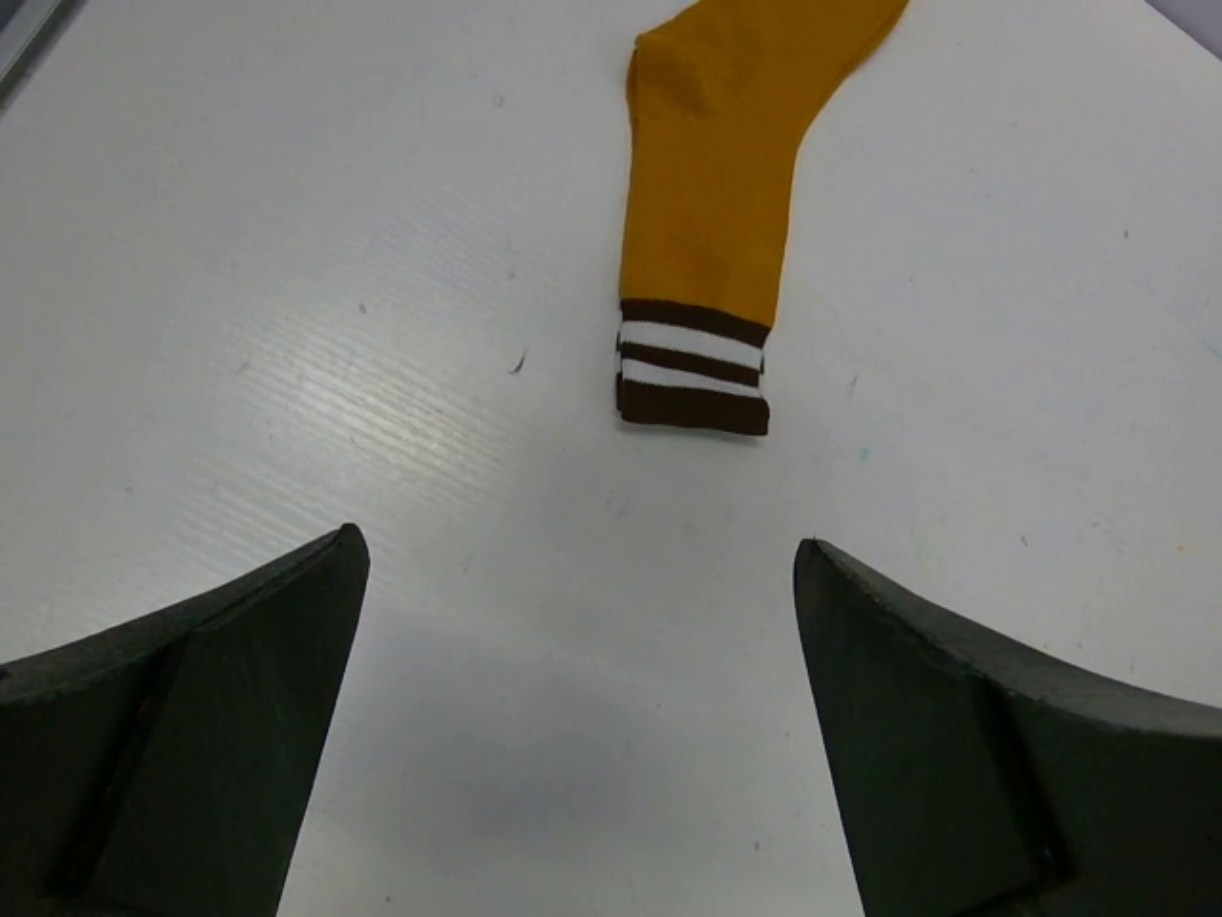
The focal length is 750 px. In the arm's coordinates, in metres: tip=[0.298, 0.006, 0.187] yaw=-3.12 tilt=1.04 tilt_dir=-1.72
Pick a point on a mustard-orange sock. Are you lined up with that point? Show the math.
Mustard-orange sock: pixel (716, 172)
Where the gripper would land if lowered vertically: (478, 558)
Gap right in the image ≈ 0.104 m
Gap up in the image ≈ 0.185 m
Image right, in the arm's axes = (cos(yaw), sin(yaw)) = (cos(-3.12), sin(-3.12)) = (-1.000, -0.022)
Image up, in the arm's axes = (-sin(yaw), cos(yaw)) = (0.022, -1.000)
Move = gap right × image right + gap up × image up = 0.104 × (-1.000, -0.022) + 0.185 × (0.022, -1.000) = (-0.100, -0.187) m
New position = tip + move = (0.298, 0.006) + (-0.100, -0.187) = (0.198, -0.181) m
Length of the move = √((-0.100)² + (-0.187)²) = 0.212 m
Lined up (within 0.02 m)? 0.212 ≥ 0.02, so no
